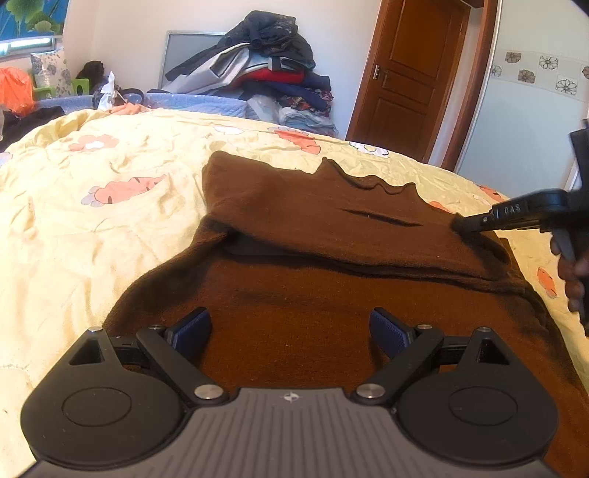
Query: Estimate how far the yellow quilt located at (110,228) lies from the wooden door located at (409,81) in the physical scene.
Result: 102.5 inches
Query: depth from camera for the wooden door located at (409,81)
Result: 78.0 inches
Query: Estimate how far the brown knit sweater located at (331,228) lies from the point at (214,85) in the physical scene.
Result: 65.3 inches
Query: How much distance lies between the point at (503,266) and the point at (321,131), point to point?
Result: 75.7 inches
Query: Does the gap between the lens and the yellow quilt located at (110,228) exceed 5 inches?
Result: Yep
